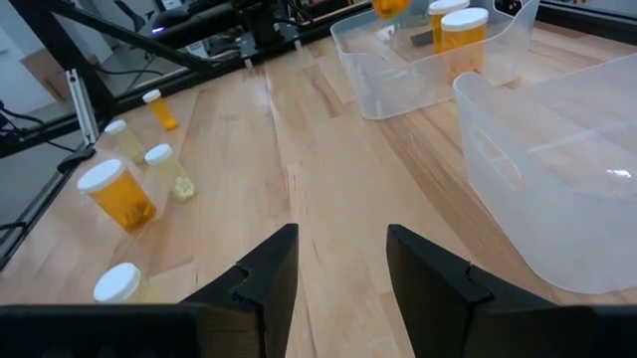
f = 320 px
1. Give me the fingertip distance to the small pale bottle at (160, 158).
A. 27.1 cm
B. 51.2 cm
A
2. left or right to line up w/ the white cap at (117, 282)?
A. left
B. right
A
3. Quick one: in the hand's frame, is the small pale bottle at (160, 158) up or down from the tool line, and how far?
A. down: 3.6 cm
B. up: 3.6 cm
A
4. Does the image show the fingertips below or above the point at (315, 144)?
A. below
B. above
A
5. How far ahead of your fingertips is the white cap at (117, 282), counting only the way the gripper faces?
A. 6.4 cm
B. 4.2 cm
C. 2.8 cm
A
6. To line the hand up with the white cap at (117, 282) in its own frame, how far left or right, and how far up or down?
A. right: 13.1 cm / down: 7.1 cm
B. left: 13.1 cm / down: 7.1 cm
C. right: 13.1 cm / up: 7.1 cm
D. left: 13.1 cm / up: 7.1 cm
B
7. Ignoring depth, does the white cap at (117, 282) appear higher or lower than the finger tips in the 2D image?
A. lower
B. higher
A
